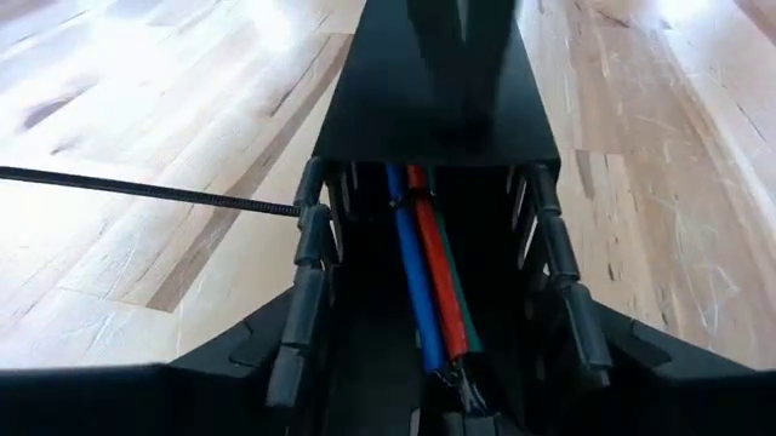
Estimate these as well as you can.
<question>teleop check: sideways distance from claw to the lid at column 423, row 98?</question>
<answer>Around 0.2 cm to the left.</answer>
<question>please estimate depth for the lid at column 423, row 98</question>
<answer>Approximately 9.9 cm.</answer>
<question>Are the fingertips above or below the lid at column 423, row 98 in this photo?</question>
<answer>The fingertips appear below the lid at column 423, row 98 in the photo.</answer>
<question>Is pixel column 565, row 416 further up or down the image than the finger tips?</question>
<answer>Pixel column 565, row 416 is further down in the image.</answer>
